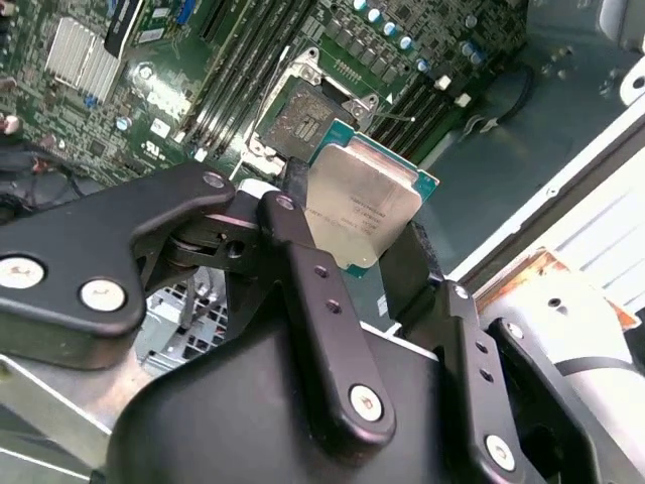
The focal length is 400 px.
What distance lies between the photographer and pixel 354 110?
30.1 cm

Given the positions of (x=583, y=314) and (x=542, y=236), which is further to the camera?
(x=583, y=314)

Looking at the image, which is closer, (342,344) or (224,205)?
(342,344)

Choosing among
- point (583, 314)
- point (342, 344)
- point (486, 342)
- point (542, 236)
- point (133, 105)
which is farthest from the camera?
point (583, 314)

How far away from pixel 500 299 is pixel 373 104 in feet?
0.793

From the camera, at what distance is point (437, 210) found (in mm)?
275

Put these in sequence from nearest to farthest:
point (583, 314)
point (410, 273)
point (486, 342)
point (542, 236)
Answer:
point (486, 342), point (410, 273), point (542, 236), point (583, 314)

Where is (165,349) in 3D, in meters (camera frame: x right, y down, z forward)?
(-0.132, 0.093, 0.339)

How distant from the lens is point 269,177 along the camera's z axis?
0.337m

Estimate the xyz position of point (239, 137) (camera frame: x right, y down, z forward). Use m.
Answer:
(-0.065, -0.081, 0.317)

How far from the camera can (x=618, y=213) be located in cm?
37.5

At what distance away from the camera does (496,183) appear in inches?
9.12

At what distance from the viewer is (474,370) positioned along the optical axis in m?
0.083

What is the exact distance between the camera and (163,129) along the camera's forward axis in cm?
31.6

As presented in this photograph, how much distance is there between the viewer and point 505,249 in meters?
0.194

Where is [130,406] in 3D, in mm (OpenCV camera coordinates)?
(-26, 23, 53)

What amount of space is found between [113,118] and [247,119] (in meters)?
0.106

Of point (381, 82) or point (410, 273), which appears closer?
point (410, 273)

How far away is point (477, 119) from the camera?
0.937ft

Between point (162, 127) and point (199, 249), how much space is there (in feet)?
0.826

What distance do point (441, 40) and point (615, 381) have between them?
11.71 inches

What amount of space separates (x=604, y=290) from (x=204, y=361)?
475mm

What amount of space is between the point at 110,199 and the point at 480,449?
0.081 metres
